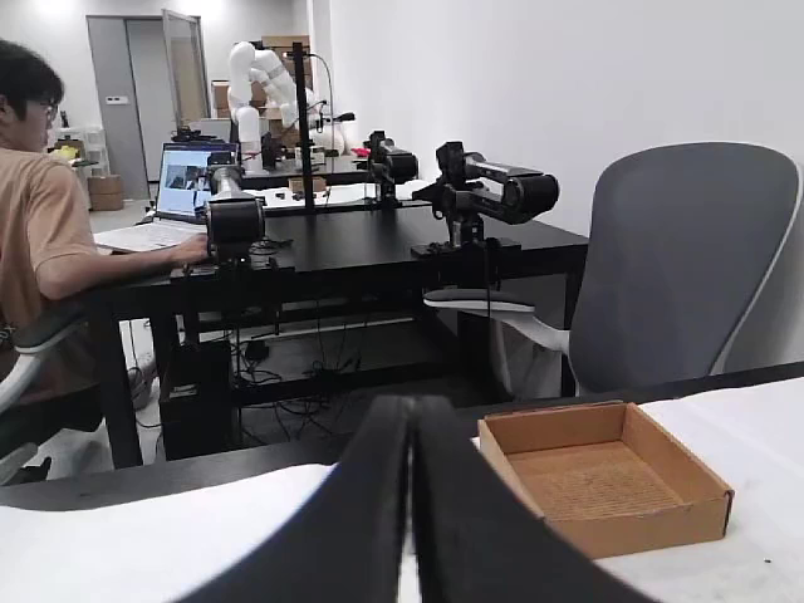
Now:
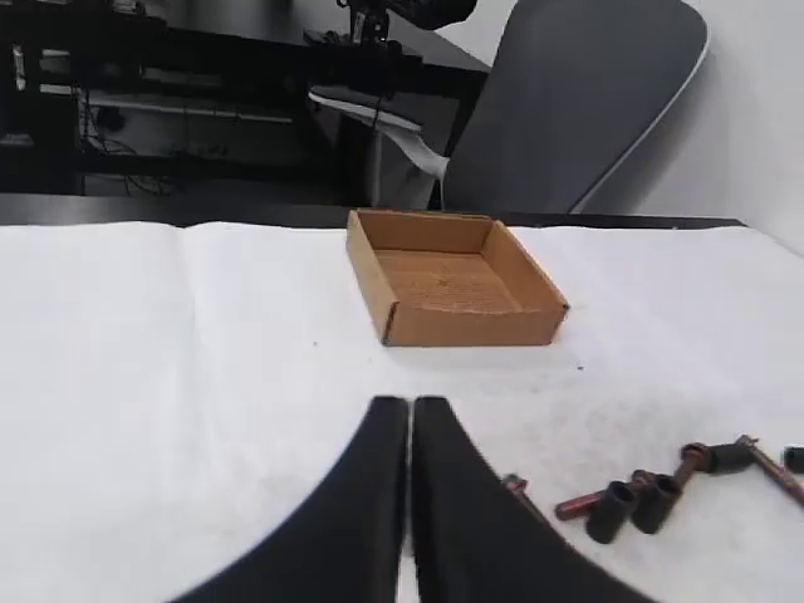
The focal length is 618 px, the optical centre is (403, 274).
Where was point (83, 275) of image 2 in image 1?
[250, 531]
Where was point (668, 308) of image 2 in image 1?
out of view
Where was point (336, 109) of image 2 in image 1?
[451, 308]
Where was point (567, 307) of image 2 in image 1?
[731, 492]
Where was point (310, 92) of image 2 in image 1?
[425, 298]
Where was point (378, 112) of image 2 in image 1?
[490, 303]
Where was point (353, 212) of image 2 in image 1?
[481, 422]
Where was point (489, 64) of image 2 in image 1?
[586, 236]
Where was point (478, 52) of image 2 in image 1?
[572, 226]
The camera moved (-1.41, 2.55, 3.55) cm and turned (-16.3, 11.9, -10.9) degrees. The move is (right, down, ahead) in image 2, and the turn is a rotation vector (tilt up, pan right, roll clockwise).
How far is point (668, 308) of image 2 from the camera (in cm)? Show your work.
Match in image 1: out of view, so can't triangulate
Depth ≈ 61.7 cm
